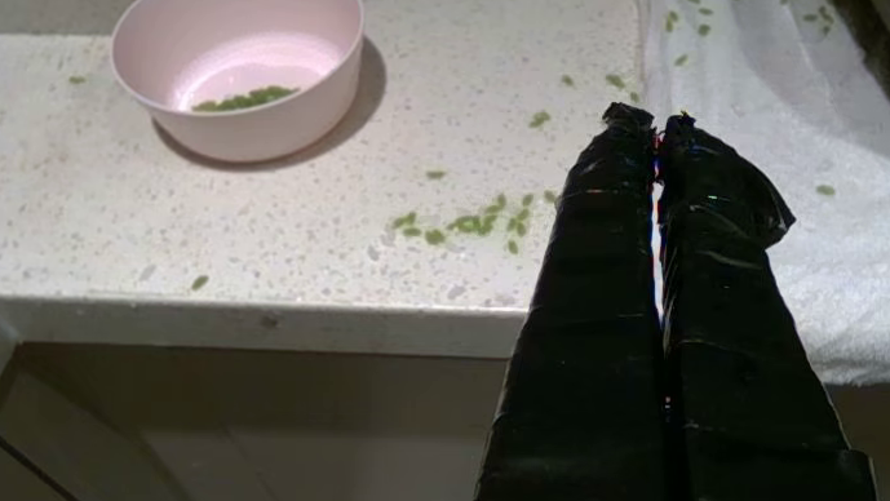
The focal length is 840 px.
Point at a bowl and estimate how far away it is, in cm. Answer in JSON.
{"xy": [240, 57], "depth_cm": 45.1}
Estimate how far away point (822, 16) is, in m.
0.480
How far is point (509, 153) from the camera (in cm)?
41.5
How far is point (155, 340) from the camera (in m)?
0.384
